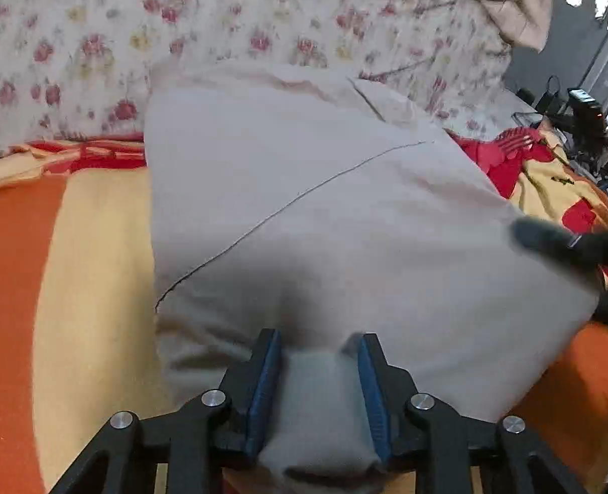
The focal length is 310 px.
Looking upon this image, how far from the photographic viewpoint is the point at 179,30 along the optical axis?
262mm

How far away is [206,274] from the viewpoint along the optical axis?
126 mm

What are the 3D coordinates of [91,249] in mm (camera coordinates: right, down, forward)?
(-135, 0, 162)

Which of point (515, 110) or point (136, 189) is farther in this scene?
point (515, 110)

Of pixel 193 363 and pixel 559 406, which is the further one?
pixel 559 406

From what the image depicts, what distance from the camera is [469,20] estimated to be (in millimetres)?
438

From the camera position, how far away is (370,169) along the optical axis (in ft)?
0.562

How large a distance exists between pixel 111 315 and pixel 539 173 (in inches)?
19.36

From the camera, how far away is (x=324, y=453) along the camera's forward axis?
0.079m

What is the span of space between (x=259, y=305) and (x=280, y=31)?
0.353 m

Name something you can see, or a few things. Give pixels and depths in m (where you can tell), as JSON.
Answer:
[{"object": "orange blanket", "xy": [10, 329]}, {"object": "beige garment", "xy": [322, 209], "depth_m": 0.150}]

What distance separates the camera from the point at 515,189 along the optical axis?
0.333 meters

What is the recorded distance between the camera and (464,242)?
153mm

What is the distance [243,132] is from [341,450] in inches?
6.80

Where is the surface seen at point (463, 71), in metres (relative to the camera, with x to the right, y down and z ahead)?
(0.305, -0.352, 0.475)

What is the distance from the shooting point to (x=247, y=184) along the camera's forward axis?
0.505 ft

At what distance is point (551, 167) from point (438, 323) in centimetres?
38.7

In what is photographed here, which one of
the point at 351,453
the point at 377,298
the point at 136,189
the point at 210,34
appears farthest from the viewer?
the point at 210,34
